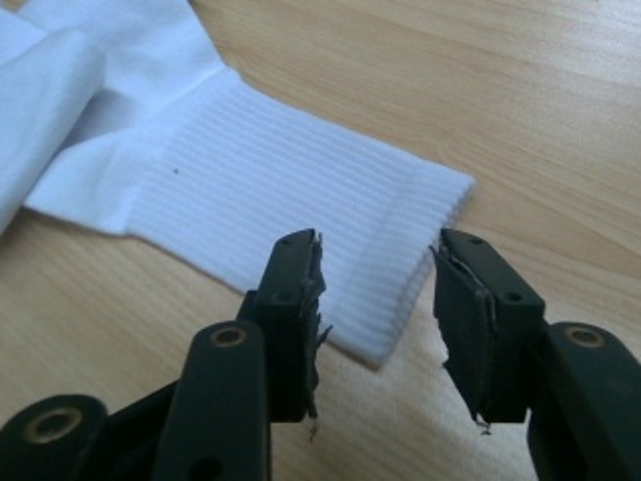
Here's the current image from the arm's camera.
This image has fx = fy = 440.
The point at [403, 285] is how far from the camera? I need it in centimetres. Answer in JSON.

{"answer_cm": 13.8}

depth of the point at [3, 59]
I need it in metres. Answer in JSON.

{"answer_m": 0.182}

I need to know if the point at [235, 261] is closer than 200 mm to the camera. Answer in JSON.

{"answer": true}

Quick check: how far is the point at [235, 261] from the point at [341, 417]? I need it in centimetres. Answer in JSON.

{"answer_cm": 6.1}

